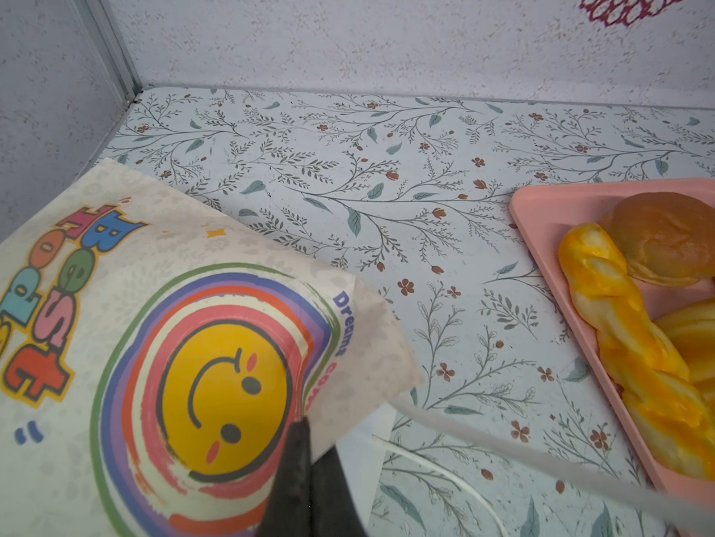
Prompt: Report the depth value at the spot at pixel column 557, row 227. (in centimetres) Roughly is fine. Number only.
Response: 37

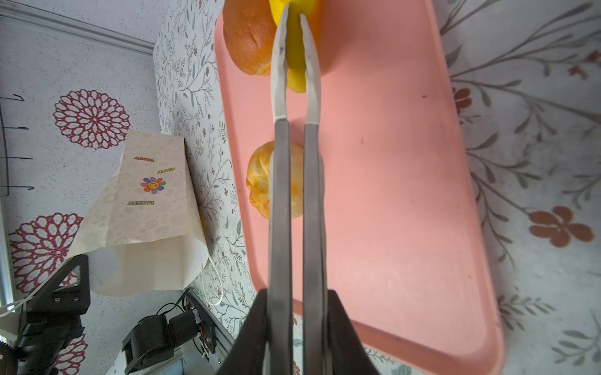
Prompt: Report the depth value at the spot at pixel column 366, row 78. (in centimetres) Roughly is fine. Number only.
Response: 16

